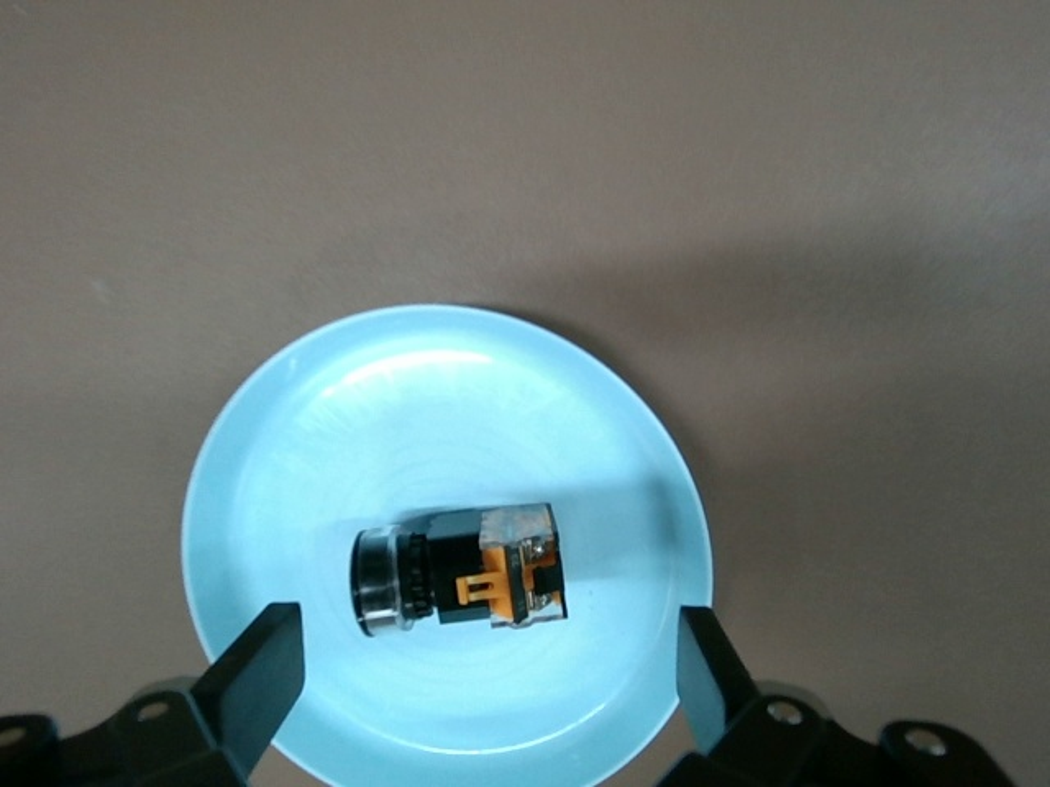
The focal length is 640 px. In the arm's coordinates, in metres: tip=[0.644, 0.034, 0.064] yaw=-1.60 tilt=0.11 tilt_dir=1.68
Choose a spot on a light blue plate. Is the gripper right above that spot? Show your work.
Light blue plate: pixel (402, 410)
Spot straight below the gripper: (507, 593)
Error right in the picture ≈ -0.039 m
Error up in the picture ≈ 0.054 m
Picture right, in the arm's axes = (cos(yaw), sin(yaw)) = (cos(-1.60), sin(-1.60)) = (-0.029, -1.000)
Picture up, in the arm's axes = (-sin(yaw), cos(yaw)) = (1.000, -0.029)
Move = error right · picture right + error up · picture up = -0.039 · (-0.029, -1.000) + 0.054 · (1.000, -0.029) = (0.055, 0.037) m
New position = tip + move = (0.644, 0.034) + (0.055, 0.037) = (0.699, 0.071) m
Length of the move = √(0.055² + 0.037²) = 0.066 m
Lined up (within 0.02 m)? 0.066 ≥ 0.02, so no
